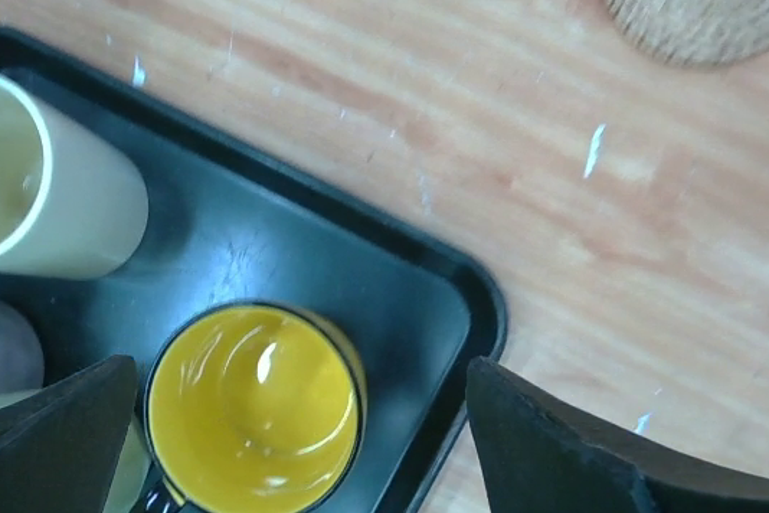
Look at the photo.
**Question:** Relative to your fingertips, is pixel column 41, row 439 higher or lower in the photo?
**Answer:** Pixel column 41, row 439 is lower in the photo.

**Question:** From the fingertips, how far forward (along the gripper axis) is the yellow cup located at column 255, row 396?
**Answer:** That'd be 7.2 cm.

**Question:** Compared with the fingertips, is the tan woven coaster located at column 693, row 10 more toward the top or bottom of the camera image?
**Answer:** The tan woven coaster located at column 693, row 10 is nearer the top of the camera image than the fingertips.

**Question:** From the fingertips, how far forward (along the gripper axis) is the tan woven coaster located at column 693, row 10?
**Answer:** That'd be 21.1 cm.

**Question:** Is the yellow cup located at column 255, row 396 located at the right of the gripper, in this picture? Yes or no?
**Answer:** No

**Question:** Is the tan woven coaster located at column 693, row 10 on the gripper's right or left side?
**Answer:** Hmm, right.

